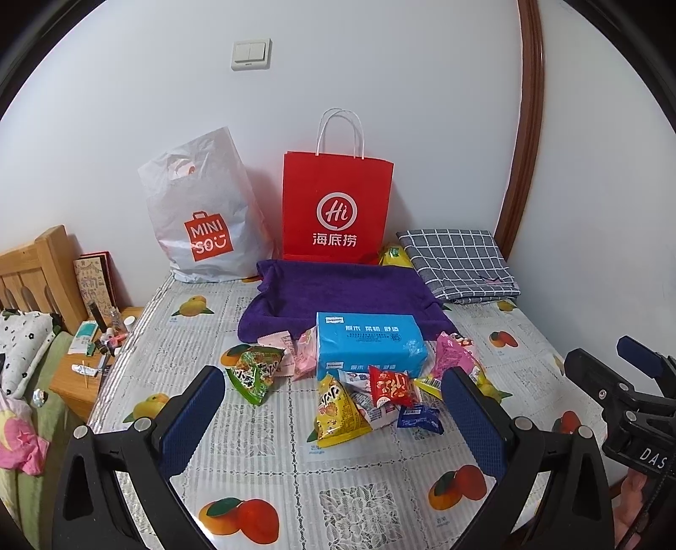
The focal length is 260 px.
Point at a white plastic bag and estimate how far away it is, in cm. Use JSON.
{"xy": [203, 207], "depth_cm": 42.8}
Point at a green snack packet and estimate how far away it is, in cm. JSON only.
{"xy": [257, 365], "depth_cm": 30.3}
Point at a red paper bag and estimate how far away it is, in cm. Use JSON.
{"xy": [334, 197], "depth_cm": 50.3}
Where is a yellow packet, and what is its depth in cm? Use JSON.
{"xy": [339, 422], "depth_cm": 26.2}
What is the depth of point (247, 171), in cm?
53.9
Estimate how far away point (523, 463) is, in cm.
4.5
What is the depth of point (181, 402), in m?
0.074
